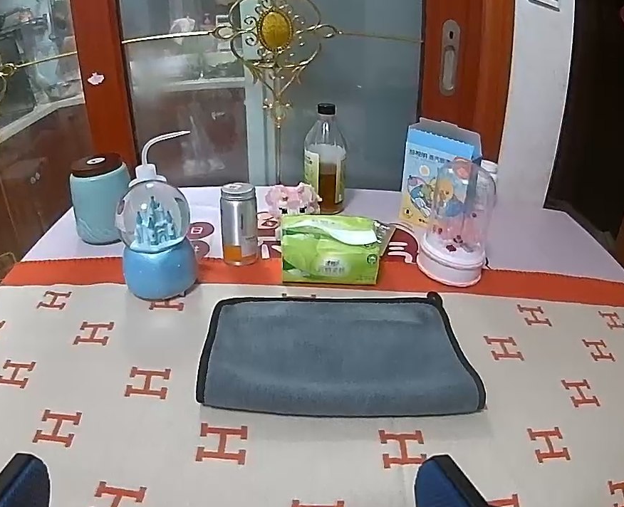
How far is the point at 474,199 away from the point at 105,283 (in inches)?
21.33

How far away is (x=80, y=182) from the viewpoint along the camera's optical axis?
632mm

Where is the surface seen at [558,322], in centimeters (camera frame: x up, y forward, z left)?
(-8.3, 58.4, -37.9)

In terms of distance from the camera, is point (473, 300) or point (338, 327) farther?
point (473, 300)

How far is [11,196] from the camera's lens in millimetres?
942

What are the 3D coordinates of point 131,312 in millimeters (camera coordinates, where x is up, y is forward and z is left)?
(-73, 533, 234)

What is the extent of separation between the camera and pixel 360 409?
0.41 meters

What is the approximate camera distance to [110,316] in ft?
1.72

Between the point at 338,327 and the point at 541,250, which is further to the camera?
the point at 541,250

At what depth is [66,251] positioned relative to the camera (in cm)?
66.7

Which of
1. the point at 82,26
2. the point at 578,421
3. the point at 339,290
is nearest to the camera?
the point at 578,421

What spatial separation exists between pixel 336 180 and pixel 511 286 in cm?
34.8

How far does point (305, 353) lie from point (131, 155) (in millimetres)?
641

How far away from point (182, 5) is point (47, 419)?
2.556ft

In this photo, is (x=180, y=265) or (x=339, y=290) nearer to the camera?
(x=180, y=265)

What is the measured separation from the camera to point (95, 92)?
790mm

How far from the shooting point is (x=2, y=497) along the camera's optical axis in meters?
0.07

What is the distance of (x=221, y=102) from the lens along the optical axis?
0.87 m

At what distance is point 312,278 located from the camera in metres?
0.60

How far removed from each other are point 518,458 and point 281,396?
258mm

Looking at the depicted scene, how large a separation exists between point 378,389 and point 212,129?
0.68m

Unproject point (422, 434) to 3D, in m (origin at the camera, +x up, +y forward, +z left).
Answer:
(-0.173, 0.403, -0.116)

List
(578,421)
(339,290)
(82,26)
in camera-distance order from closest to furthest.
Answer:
(578,421) → (339,290) → (82,26)
